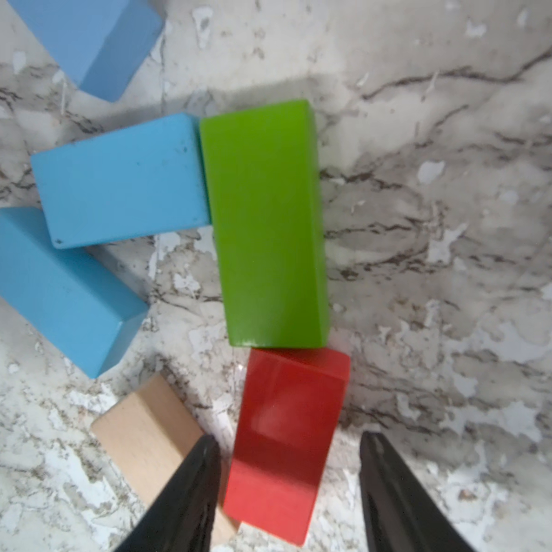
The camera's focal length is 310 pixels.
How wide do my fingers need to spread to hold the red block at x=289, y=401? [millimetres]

about 28 millimetres

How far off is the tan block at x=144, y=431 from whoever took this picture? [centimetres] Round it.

about 11 centimetres

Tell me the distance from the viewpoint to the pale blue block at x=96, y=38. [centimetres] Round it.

about 8 centimetres

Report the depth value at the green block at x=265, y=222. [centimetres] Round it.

about 8 centimetres

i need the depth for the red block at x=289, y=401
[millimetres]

about 90 millimetres

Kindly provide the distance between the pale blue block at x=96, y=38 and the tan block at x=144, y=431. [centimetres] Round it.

about 11 centimetres

